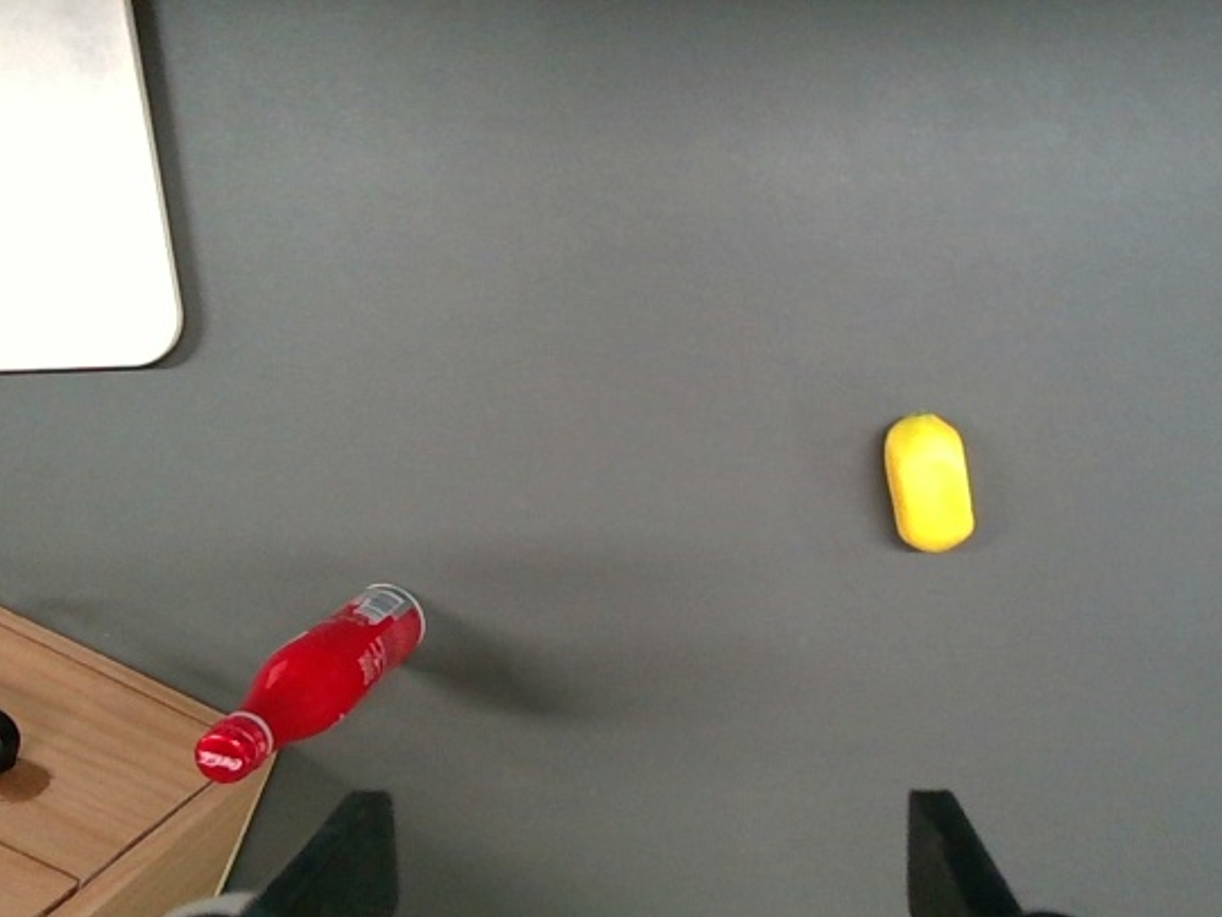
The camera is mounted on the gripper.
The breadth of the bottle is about 5.0 cm.
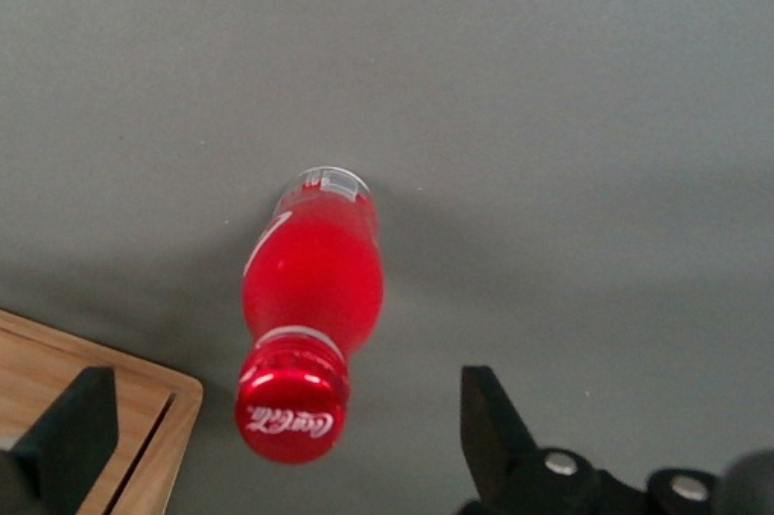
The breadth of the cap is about 2.6 cm.
